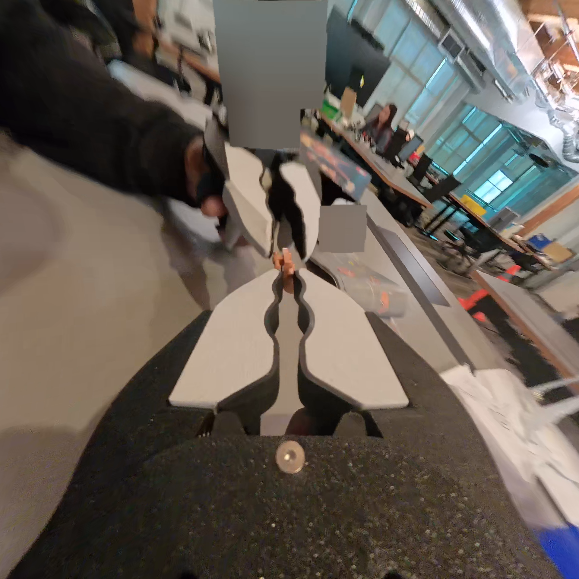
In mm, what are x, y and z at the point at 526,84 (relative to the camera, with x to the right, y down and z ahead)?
(4675, -4034, 4782)

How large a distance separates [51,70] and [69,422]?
0.948 feet

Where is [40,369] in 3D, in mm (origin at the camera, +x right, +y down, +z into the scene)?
(-145, 46, 142)

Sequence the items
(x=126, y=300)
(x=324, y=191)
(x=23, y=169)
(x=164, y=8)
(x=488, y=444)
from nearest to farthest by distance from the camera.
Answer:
(x=126, y=300), (x=23, y=169), (x=488, y=444), (x=324, y=191), (x=164, y=8)

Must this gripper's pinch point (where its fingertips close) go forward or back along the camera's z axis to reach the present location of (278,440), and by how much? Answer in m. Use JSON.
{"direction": "back", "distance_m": 0.091}

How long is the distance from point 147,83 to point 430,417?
0.71 m

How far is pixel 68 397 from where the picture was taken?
140 mm

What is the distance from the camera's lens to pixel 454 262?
4.34m

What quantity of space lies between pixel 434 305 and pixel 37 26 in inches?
24.81

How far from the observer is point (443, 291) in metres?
0.56

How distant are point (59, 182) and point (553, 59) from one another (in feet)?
23.89

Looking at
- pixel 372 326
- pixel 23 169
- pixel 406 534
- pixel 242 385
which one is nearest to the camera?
pixel 406 534

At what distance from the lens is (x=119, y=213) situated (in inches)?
9.69

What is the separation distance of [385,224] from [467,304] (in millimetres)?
3000

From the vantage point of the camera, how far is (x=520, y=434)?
0.34 metres

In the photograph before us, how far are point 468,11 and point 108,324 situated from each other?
6.62m

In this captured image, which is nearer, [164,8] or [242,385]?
[242,385]

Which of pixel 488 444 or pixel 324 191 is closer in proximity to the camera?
pixel 488 444

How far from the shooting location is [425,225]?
4.64m

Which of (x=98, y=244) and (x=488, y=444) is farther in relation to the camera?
(x=488, y=444)

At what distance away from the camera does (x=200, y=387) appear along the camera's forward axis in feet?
0.22

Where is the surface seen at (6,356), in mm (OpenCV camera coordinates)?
(-161, 38, 138)

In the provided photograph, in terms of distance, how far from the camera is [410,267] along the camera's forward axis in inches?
22.29

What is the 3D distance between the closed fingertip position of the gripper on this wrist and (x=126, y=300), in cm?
13.9

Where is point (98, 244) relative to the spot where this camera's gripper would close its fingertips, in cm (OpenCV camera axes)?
(-16.6, -2.9, 6.8)

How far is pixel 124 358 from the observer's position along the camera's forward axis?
16.6cm

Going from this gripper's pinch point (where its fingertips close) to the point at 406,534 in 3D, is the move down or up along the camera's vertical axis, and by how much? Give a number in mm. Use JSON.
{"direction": "down", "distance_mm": 50}
